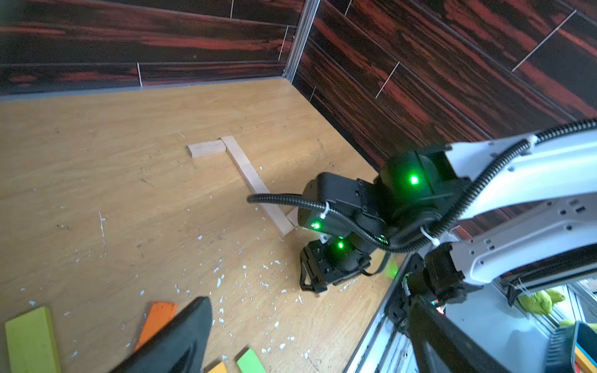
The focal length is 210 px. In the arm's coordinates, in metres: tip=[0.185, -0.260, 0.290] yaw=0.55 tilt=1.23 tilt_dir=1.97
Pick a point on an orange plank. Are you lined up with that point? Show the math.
Orange plank: at (158, 318)
Spot straight below the gripper: (225, 360)
Gap right in the picture ≈ -0.097 m
Gap up in the picture ≈ 0.037 m
Picture right, in the arm's axes = (cos(yaw), sin(yaw)) = (cos(0.55), sin(0.55)) = (0.853, 0.523)
Picture up, in the arm's axes = (-sin(yaw), cos(yaw)) = (-0.523, 0.853)
Move = gap right × picture right + gap up × picture up = -0.097 × (0.853, 0.523) + 0.037 × (-0.523, 0.853) = (-0.102, -0.019) m
Target = tip + move = (0.185, -0.260) + (-0.102, -0.019) = (0.083, -0.279) m
Distance to move = √((-0.102)² + (-0.019)²) = 0.104 m
Lined up (within 0.02 m)? 0.104 ≥ 0.02, so no
